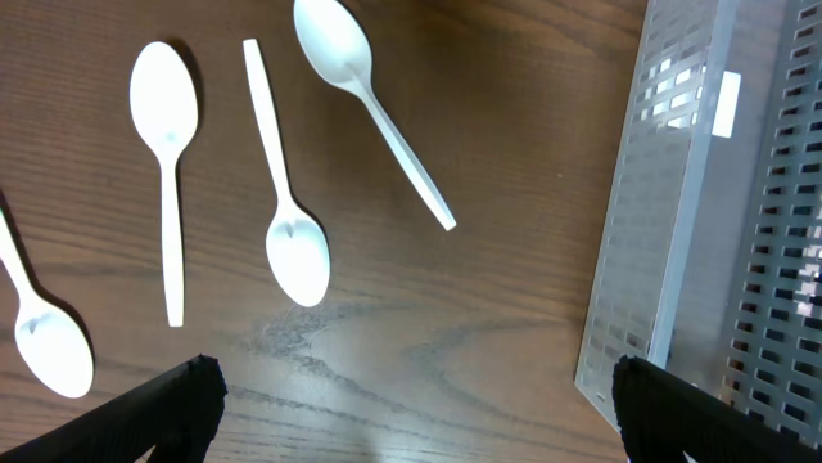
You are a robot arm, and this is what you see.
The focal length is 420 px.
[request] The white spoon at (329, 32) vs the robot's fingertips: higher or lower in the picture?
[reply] higher
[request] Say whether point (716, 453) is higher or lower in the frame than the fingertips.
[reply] lower
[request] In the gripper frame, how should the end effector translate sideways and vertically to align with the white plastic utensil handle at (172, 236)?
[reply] 14.8 centimetres to the left and 4.2 centimetres down
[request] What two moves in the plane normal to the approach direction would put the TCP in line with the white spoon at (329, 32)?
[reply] 5.2 centimetres to the left and 7.0 centimetres up
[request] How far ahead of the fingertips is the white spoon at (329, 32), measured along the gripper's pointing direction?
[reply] 21.3 centimetres
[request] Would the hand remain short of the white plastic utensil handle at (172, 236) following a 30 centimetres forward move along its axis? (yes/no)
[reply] no
